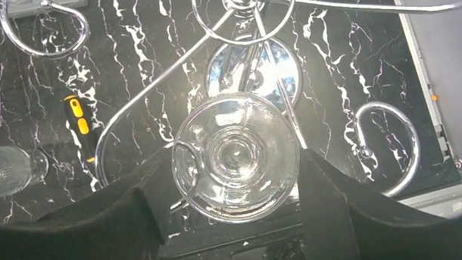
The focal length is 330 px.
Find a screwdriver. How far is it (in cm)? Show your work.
Pixel: (77, 110)
Endpoints: (70, 95), (94, 153)
Apparent span = sqrt((94 - 70)^2 + (153 - 95)^2) = 63 px
Physical span: about 9.3 cm
Distance from the camera = focal length * physical span / apparent span = 330 * 9.3 / 63 = 48.7 cm
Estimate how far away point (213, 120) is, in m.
0.143
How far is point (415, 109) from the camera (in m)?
0.489
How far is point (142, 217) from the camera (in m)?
0.092
